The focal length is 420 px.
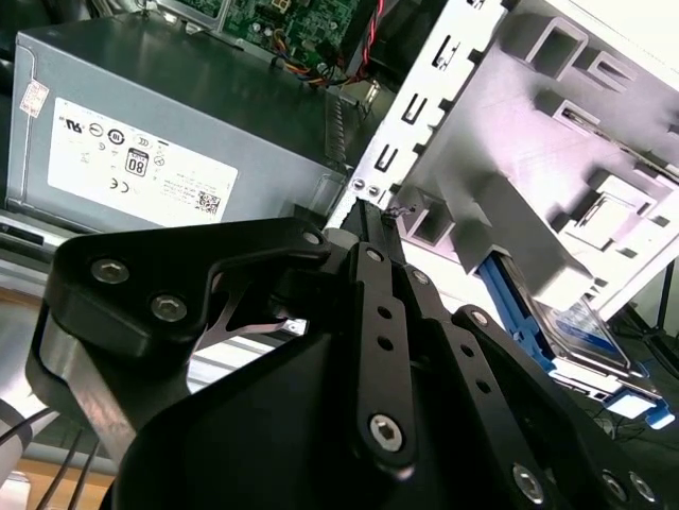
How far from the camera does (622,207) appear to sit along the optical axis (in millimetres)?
359

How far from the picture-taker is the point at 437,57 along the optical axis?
149mm

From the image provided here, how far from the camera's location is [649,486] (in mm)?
81

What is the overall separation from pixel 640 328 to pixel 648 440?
1157mm

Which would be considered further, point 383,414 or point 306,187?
point 306,187

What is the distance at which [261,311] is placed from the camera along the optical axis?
11.2 cm

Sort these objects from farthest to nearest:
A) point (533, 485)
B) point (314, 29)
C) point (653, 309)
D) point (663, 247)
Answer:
point (653, 309) → point (663, 247) → point (314, 29) → point (533, 485)

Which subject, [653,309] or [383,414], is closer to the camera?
[383,414]

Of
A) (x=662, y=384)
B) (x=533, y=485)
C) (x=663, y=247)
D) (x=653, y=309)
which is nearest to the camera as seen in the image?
(x=533, y=485)

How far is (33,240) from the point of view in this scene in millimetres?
194

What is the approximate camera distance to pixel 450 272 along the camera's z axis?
419 millimetres

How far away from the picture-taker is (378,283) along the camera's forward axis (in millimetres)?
109

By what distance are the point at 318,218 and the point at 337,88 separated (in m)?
0.15

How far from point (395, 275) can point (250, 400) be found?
7.0 cm

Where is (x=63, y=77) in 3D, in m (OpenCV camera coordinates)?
(-0.109, -0.069, 0.164)

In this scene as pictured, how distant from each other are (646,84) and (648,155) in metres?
0.06

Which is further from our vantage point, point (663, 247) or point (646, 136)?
point (663, 247)

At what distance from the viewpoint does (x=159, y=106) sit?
0.562 feet

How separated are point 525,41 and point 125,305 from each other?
0.993 ft

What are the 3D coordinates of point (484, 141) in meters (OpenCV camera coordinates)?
(0.118, -0.090, 0.339)

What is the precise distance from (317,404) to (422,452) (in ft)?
0.06

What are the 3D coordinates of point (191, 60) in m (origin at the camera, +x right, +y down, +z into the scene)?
(-0.078, -0.103, 0.222)

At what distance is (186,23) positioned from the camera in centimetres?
26.7
